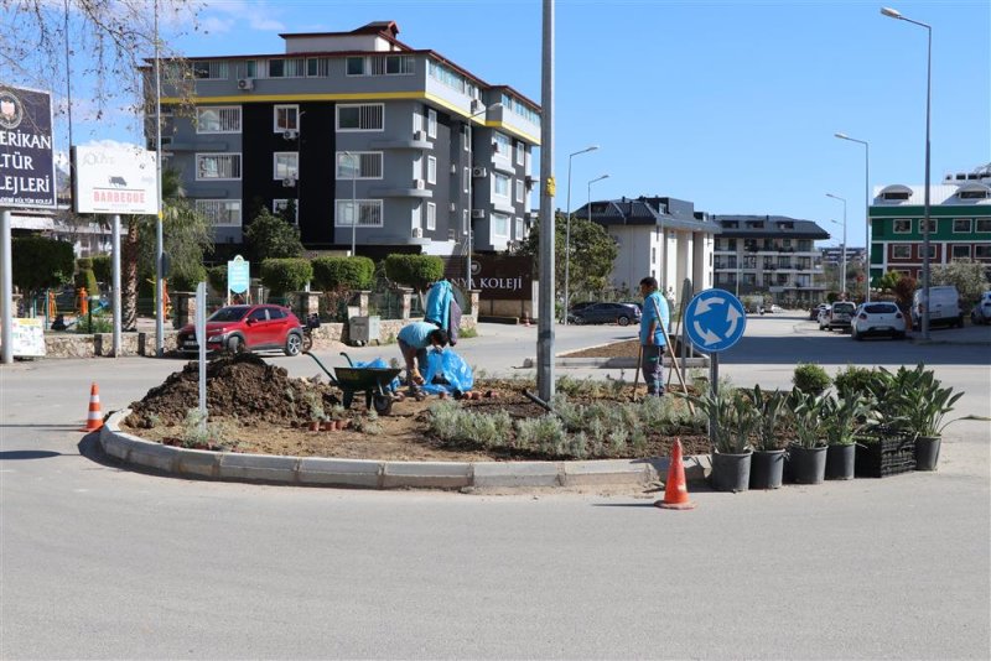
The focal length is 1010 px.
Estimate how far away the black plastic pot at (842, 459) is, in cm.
961.7
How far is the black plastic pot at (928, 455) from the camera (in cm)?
1013.3
